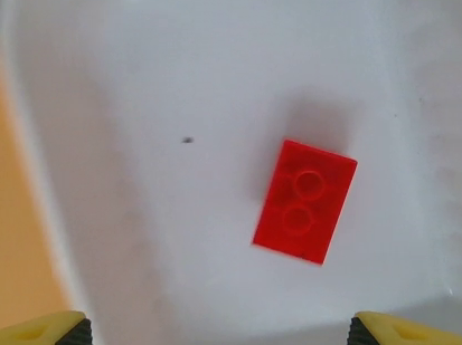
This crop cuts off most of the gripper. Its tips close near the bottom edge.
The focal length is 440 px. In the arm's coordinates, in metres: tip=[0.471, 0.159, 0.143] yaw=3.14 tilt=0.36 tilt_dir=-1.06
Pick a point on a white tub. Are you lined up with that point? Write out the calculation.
White tub: pixel (190, 37)
Going straight down, the gripper lands at: (260, 218)
Offset right in the image ≈ -0.034 m
Offset up in the image ≈ 0.079 m
Image right, in the arm's axes = (cos(yaw), sin(yaw)) = (cos(3.14), sin(3.14)) = (-1.000, 0.002)
Image up, in the arm's axes = (-sin(yaw), cos(yaw)) = (-0.002, -1.000)
Move = offset right · image right + offset up · image up = -0.034 · (-1.000, 0.002) + 0.079 · (-0.002, -1.000) = (0.034, -0.079) m
New position = tip + move = (0.471, 0.159) + (0.034, -0.079) = (0.505, 0.080) m
Length of the move = √(0.034² + (-0.079)²) = 0.086 m
Lined up (within 0.02 m)? 0.086 ≥ 0.02, so no
